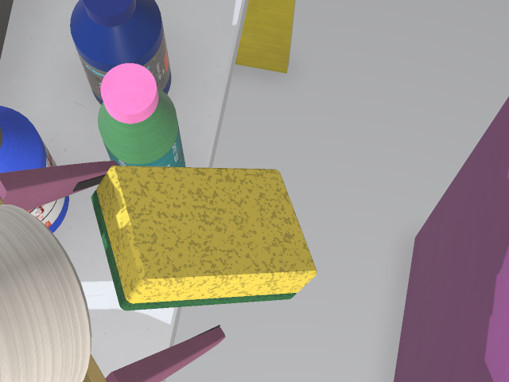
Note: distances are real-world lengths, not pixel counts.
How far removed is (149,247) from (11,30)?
0.321 metres

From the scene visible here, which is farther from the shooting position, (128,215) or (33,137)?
(33,137)

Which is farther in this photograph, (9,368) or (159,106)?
(159,106)

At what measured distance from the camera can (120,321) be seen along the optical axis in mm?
632

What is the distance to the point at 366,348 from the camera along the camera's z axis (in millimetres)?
1380

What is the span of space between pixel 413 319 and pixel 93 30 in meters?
0.807

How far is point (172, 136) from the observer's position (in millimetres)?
565

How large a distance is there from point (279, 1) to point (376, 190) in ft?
1.086

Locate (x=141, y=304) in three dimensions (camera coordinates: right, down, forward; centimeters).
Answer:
(-5.1, 5.1, 43.9)

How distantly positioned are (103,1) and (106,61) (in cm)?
4.1

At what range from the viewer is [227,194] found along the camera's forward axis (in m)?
0.473

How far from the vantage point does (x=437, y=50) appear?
1.519 meters

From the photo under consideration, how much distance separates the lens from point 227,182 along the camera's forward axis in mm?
477

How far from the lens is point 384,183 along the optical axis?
1.453 m

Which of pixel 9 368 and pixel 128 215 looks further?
pixel 128 215

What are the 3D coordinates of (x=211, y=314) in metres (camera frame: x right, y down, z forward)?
(-0.061, 0.176, 1.392)

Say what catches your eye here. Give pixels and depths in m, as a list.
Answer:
- sponge (200, 236): 0.450 m

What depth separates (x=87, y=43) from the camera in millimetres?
589
